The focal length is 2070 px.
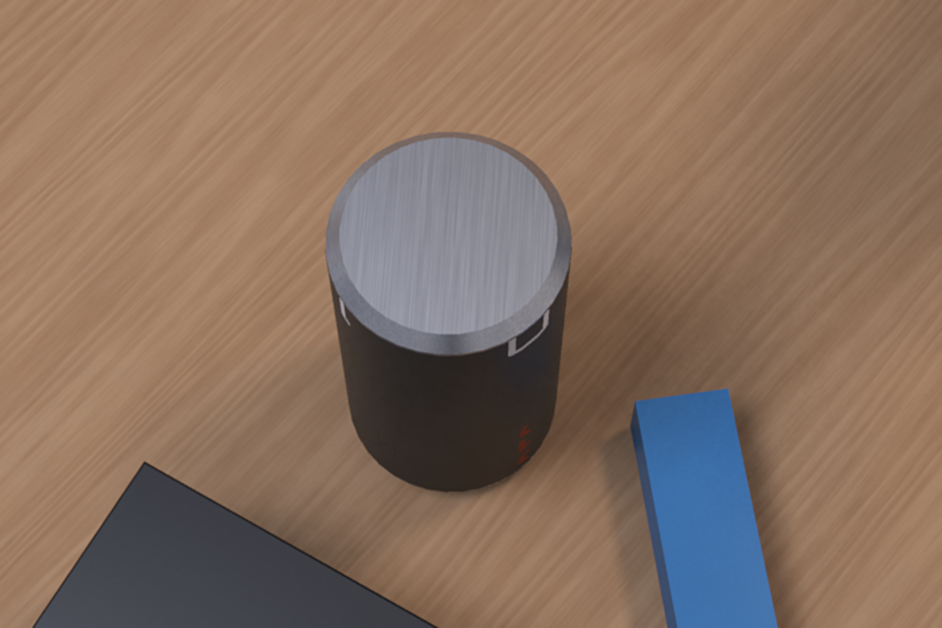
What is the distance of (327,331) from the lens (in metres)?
0.67

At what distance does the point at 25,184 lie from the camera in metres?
0.69

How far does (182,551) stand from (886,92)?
0.30 meters

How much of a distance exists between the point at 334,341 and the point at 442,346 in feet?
0.44

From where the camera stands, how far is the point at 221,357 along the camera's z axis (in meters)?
0.67

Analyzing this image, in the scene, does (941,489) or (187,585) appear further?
(941,489)

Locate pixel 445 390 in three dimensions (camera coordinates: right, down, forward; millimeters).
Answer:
(-7, 21, 565)

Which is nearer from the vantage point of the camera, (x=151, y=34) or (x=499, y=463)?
(x=499, y=463)

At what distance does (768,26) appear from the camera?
0.72 m

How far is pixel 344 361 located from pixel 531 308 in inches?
3.13

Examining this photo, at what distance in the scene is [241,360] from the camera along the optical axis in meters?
0.67

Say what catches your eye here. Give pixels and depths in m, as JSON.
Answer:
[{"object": "can", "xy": [449, 307], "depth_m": 0.543}]

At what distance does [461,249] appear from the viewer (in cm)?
54.9

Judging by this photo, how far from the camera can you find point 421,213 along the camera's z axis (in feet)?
1.82

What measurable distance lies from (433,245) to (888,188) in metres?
0.21

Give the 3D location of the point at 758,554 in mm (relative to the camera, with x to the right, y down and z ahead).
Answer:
(86, 72, 619)

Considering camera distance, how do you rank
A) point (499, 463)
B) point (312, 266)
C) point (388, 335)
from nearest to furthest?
point (388, 335) < point (499, 463) < point (312, 266)

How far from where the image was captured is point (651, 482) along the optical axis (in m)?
0.63
